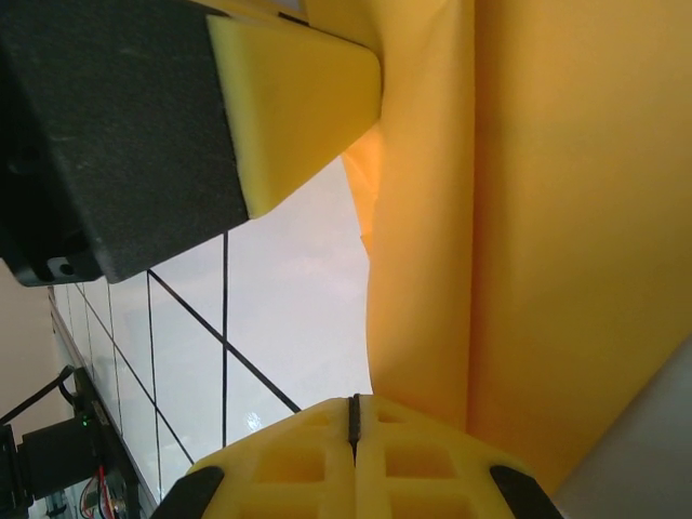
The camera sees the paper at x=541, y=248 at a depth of 7.7 centimetres.
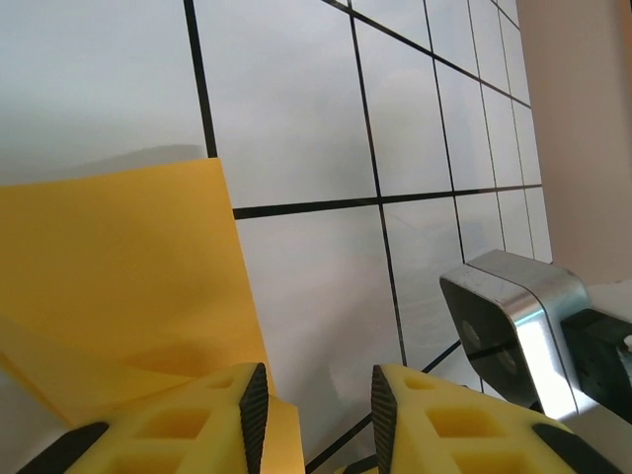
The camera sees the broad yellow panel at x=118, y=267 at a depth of 10.2 centimetres.
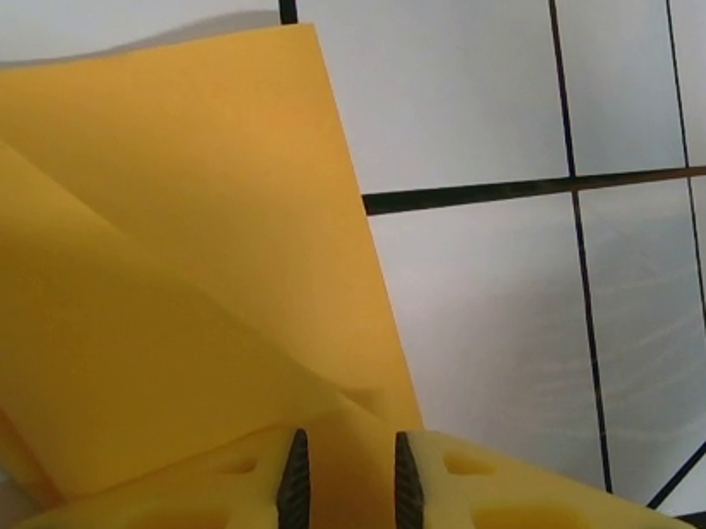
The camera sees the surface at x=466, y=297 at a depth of 14.6 centimetres.
